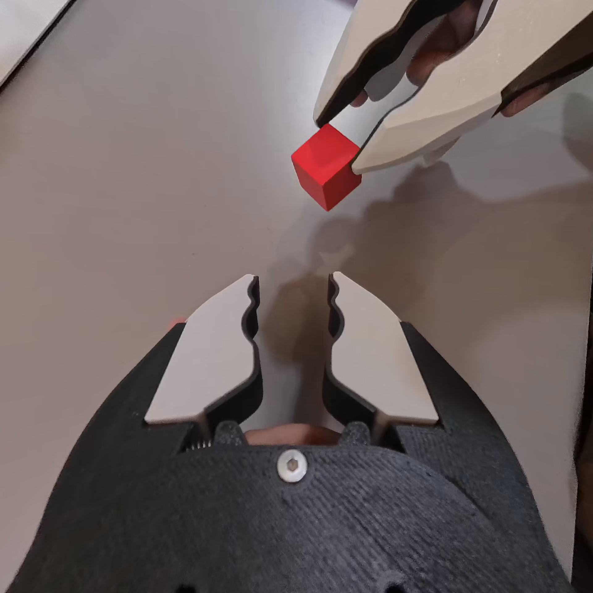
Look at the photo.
From where the picture was taken, the surface at <51, 367> is about 15 cm away.
From where the picture was taken, the surface at <271, 26> is about 22 cm away.
From where the picture was taken, the surface at <356, 360> is about 8 cm away.
From where the picture was taken, the surface at <83, 372> is about 15 cm away.
From where the picture was taken, the surface at <269, 443> is about 15 cm away.
From where the picture was taken, the surface at <20, 428> is about 14 cm away.
From the viewpoint of this photo, the surface at <521, 142> is 22 cm away.
